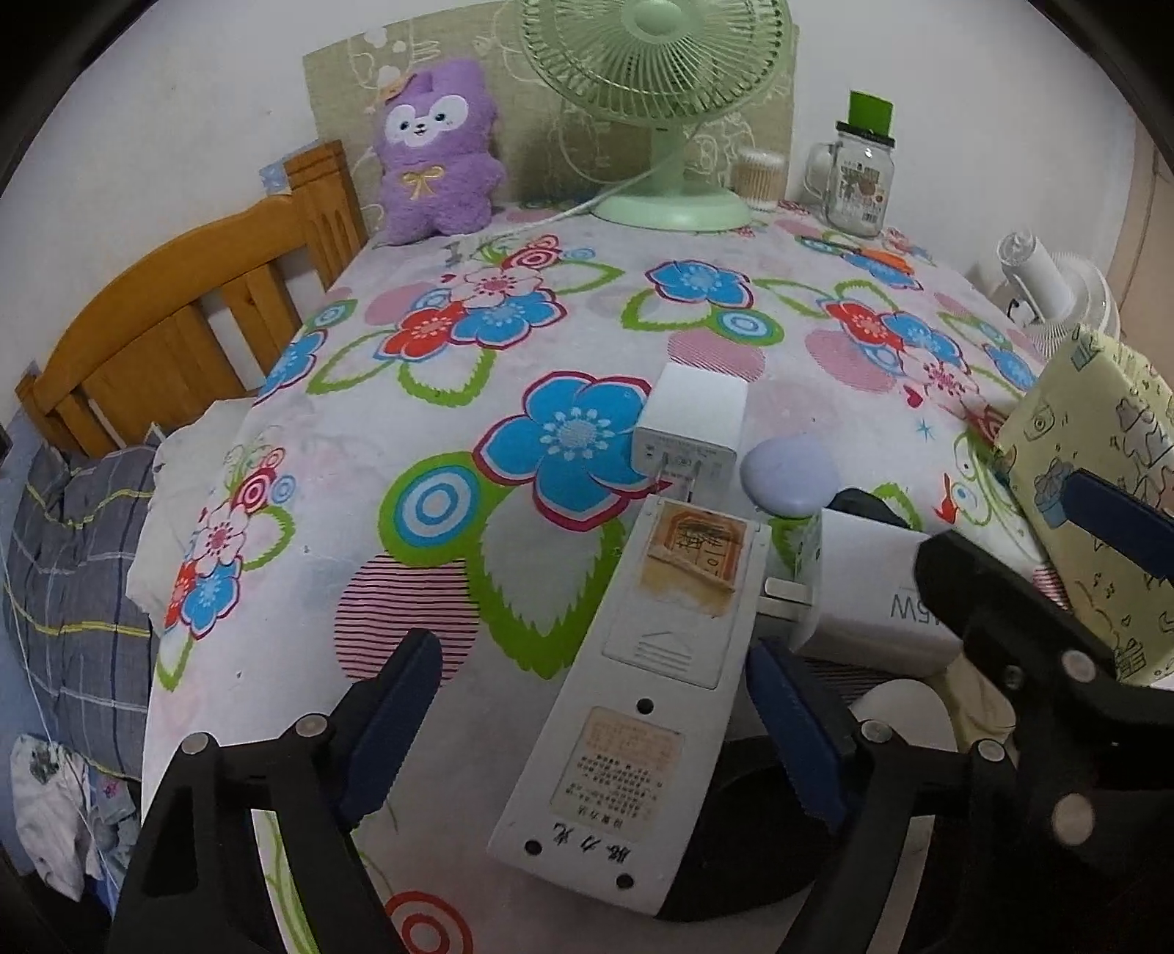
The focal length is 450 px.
The direction the lilac round disc must move sideways to be horizontally centred in the image is left.
Measured along the camera's axes, the move that sends the lilac round disc at column 789, row 475 to where the charger at column 687, row 435 is comes to 4.4 centimeters left, 1.3 centimeters up and 1.0 centimeters back.
